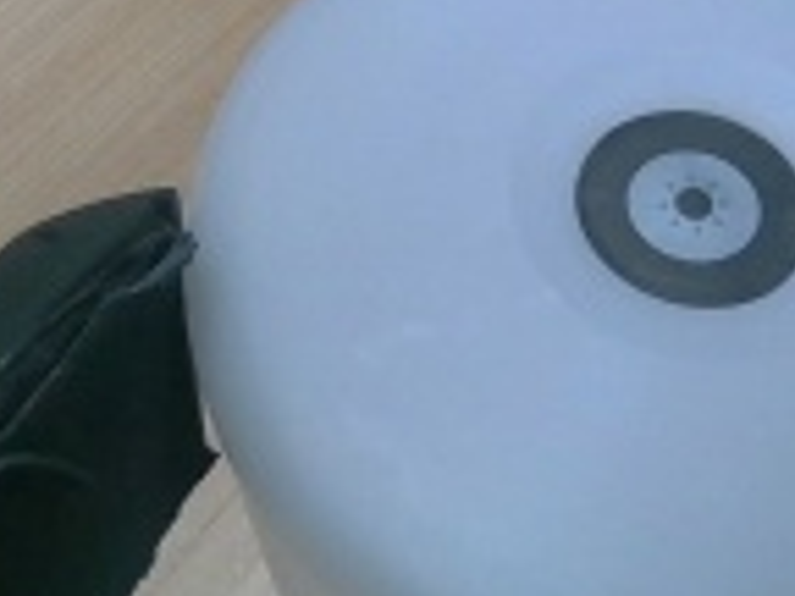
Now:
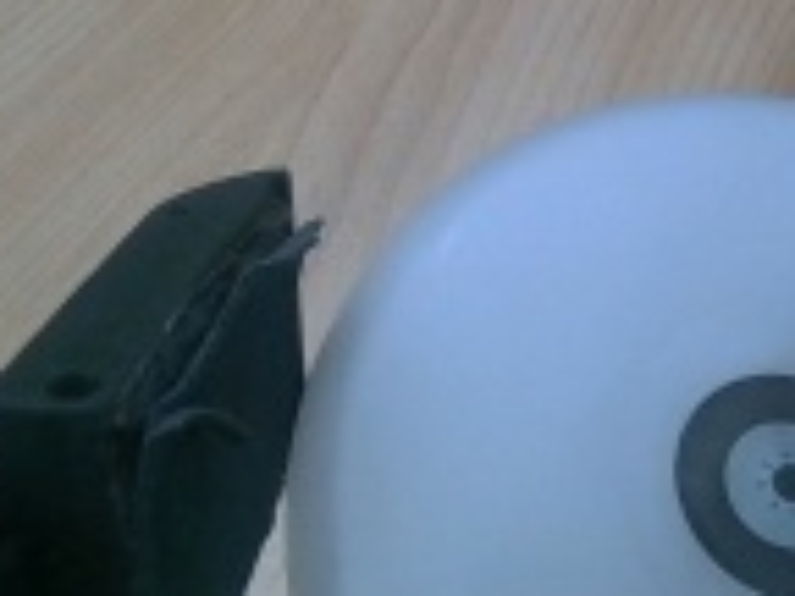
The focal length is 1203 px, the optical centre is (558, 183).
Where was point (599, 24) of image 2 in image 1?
out of view
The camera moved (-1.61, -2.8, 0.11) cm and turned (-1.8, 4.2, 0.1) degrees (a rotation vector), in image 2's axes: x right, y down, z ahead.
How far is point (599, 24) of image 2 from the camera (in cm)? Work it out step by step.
Match in image 1: out of view, so can't triangulate
Depth by eye ≈ 28.4 cm
